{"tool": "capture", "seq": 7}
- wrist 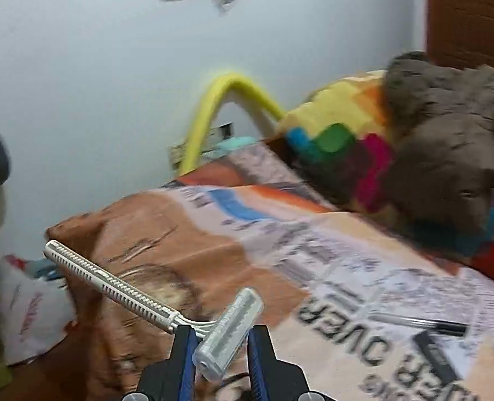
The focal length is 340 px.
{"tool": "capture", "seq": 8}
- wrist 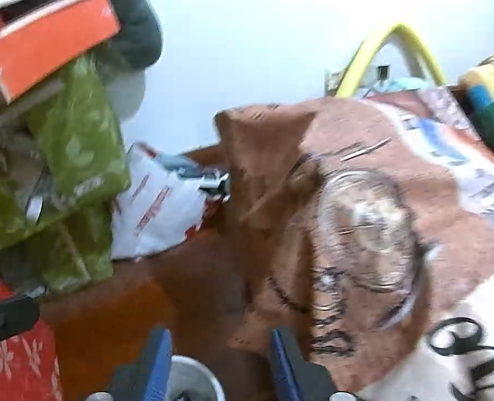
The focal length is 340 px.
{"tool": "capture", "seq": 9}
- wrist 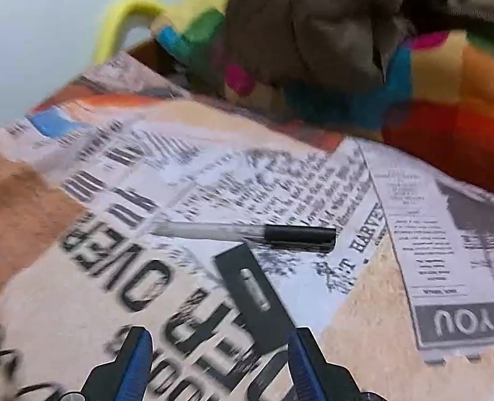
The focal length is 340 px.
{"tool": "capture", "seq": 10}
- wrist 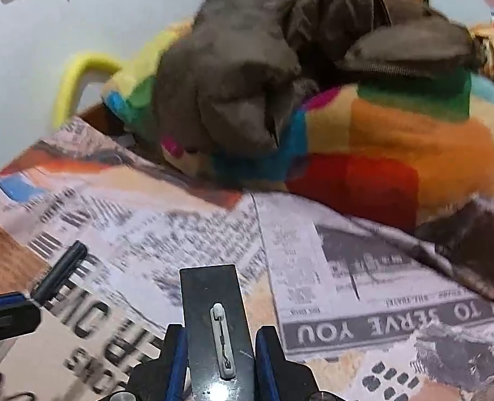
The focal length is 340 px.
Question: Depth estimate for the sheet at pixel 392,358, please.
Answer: 217 millimeters

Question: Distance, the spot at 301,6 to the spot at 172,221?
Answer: 339 millimeters

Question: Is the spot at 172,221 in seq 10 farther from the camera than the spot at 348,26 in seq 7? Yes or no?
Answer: no

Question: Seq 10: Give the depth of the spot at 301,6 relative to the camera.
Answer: 413 millimeters

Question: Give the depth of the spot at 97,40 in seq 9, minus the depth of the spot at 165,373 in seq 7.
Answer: 994 millimeters

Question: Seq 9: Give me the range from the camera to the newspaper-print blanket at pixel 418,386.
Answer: 142 millimeters

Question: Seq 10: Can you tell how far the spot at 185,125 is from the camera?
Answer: 394 millimeters

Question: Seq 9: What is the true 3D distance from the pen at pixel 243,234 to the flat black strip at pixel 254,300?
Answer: 53 millimeters

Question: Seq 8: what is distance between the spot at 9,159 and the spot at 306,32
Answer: 986 millimeters

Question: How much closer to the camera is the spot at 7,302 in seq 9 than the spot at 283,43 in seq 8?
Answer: 855 millimeters

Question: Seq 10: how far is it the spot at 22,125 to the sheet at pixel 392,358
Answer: 1334 millimeters

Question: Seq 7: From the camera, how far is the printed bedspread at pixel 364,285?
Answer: 415 millimeters

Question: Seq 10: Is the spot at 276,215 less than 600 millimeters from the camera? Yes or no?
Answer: yes

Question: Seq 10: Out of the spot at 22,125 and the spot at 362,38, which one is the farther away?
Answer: the spot at 22,125

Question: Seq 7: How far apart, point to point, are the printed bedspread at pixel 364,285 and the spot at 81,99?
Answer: 1022 millimeters

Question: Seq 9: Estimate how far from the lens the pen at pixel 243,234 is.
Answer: 232 millimeters

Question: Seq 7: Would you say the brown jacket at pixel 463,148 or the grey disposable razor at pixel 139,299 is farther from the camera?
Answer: the brown jacket

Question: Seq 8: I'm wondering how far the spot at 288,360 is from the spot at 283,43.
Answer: 1149 millimeters

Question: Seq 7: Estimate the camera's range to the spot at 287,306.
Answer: 395 millimeters

